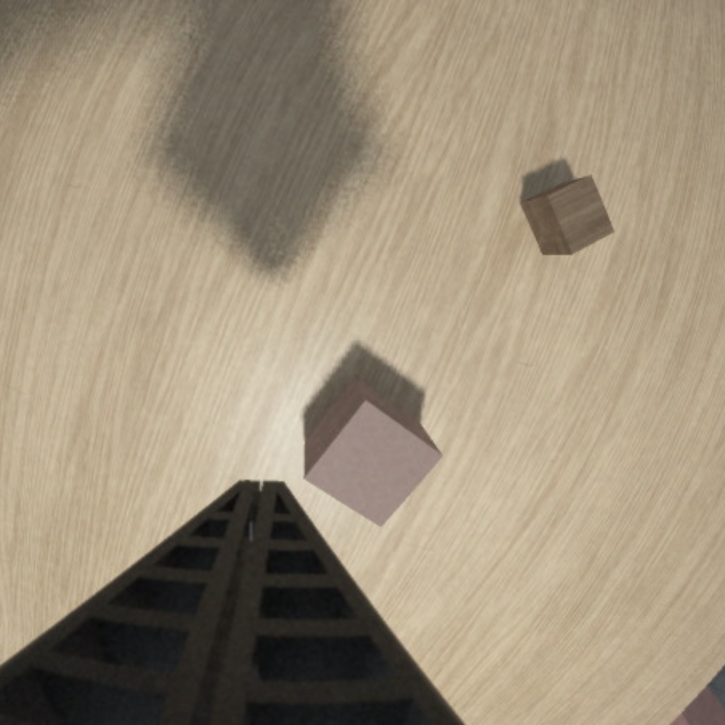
Does the robot need to move its hand up or down, as its camera sees things, to point at the cube seen at (x=568, y=217)? Reply in plain English.
To face the cube seen at (x=568, y=217) head-on, the arm should shift in its camera frame up.
Determine the axial distance between the fingertips and the block seen at (x=368, y=453). Reply in plain English.
In the gripper's forward direction, the gap from the tips to the block seen at (x=368, y=453) measures 7.6 centimetres.
If I want the jaws centered on the spot at pixel (x=145, y=170) vertically in the wrist view, how far up or down do I go? Reply in plain English.
From the hand camera's perspective, the spot at pixel (x=145, y=170) is offset from the gripper centerline by 11.3 centimetres up.
how much left or right till im lined up with the cube seen at (x=568, y=217)
Reply in plain English.
Measured sideways from the fingers, the position of the cube seen at (x=568, y=217) is 13.7 centimetres right.
For alignment with the block seen at (x=368, y=453), is a left correction of the hand required? (Y/N)
N
how much distance between gripper fingers and the spot at pixel (x=50, y=68)
Reply in plain English.
Right now, the spot at pixel (x=50, y=68) is 26.1 centimetres from the gripper tips.
Tell me the horizontal and vertical moves to align the end effector with the spot at pixel (x=201, y=82). Reply in plain English.
For a straight-on approach to the spot at pixel (x=201, y=82), shift the end effector 4.2 centimetres left and 16.0 centimetres up.
